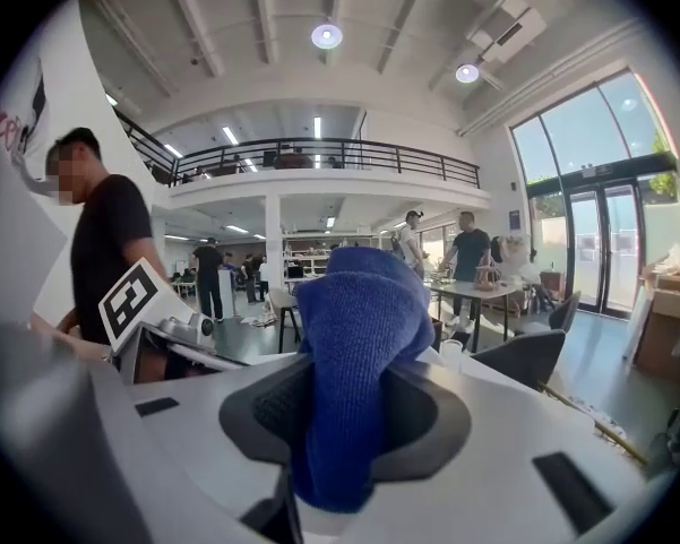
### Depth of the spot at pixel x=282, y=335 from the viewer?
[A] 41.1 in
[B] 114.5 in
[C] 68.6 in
C

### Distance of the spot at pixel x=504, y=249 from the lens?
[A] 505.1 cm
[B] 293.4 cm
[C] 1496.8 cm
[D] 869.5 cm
B

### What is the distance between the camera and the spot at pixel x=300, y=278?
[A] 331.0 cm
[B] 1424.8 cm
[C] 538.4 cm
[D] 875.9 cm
A

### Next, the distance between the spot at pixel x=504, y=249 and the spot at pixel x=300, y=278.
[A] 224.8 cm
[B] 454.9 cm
B

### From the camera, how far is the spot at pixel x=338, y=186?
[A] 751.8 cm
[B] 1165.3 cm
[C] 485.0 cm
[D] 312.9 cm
D

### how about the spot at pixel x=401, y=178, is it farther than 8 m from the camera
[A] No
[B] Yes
A

